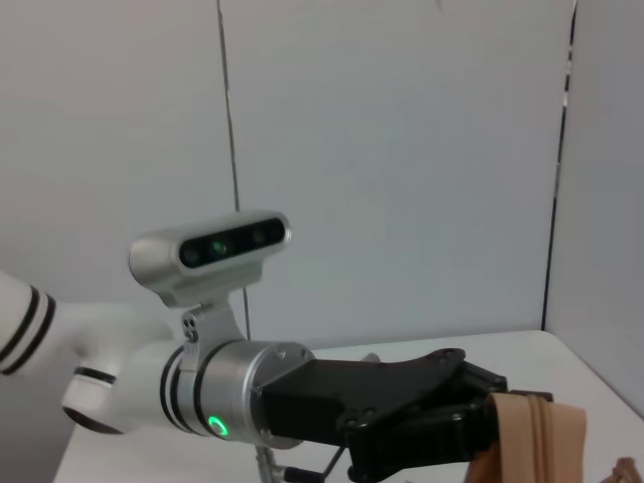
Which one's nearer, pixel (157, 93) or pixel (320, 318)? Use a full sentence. Out of pixel (157, 93) and pixel (320, 318), closest to the camera is pixel (157, 93).
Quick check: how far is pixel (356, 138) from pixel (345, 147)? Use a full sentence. A straight line from pixel (356, 138) to pixel (345, 147) would be 1.7 cm long.
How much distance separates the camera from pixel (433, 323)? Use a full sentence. From where the picture was taken, pixel (433, 323) is about 83.8 cm away.
